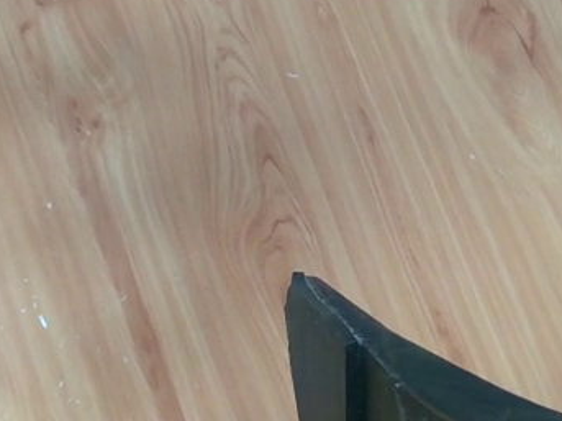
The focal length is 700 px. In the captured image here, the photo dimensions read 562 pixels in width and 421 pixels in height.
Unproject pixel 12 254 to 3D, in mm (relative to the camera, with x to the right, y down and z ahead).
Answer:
(-163, 27, 406)

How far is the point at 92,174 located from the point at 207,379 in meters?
0.143

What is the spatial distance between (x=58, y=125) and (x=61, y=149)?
0.016 meters

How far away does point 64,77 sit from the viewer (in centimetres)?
42.9

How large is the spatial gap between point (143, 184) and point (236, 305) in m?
0.094

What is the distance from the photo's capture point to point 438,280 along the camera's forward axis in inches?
18.11

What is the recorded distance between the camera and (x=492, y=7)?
19.59 inches

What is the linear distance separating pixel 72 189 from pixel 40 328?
0.087 metres

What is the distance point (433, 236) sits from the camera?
0.464 meters

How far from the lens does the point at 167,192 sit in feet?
1.418

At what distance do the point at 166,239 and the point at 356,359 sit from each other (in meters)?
0.340

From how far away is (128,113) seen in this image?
1.425 feet

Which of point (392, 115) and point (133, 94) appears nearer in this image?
point (133, 94)

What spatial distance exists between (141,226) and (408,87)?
0.195 metres

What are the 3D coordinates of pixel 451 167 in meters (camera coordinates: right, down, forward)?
(0.105, -0.027, 0.474)

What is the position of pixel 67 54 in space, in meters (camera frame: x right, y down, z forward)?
(-0.136, -0.100, 0.432)

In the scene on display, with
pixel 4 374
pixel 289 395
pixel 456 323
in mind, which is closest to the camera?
pixel 4 374

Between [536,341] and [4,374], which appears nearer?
[4,374]

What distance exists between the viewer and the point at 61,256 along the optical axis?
41.2cm

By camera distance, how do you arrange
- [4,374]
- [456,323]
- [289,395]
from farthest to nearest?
[456,323] → [289,395] → [4,374]

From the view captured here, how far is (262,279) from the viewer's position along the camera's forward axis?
0.437m

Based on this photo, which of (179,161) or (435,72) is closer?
(179,161)

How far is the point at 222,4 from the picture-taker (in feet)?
1.505
